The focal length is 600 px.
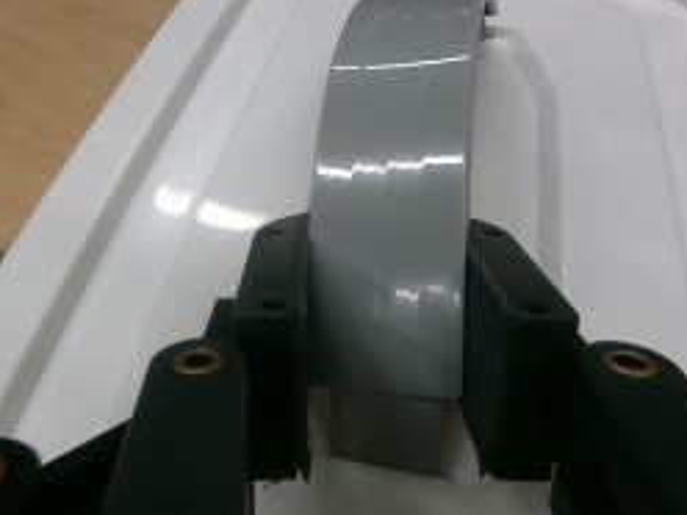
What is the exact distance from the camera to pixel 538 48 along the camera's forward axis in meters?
0.177

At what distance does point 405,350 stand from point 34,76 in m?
0.472

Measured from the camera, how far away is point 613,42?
0.176 metres

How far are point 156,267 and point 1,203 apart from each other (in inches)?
11.78

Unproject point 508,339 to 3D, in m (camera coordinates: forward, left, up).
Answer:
(0.075, -0.020, -0.010)

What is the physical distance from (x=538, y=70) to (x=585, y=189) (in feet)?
0.158

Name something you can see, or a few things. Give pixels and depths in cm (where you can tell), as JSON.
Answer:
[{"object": "handle", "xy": [405, 128]}, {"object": "lid", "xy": [646, 184], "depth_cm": 14.1}]

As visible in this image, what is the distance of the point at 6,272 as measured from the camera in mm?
119

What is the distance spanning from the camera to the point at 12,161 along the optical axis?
0.392 meters

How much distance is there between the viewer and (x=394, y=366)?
9.2 centimetres

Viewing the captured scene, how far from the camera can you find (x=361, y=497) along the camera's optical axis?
0.318 ft

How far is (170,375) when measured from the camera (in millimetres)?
67

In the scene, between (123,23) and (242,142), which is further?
(123,23)

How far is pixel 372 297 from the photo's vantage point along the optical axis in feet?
0.307

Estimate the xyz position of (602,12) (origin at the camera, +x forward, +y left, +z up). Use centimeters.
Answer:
(18.3, -7.8, 7.4)

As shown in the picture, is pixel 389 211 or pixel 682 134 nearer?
pixel 389 211

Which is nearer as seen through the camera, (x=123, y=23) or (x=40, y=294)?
(x=40, y=294)

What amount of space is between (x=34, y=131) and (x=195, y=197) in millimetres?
333
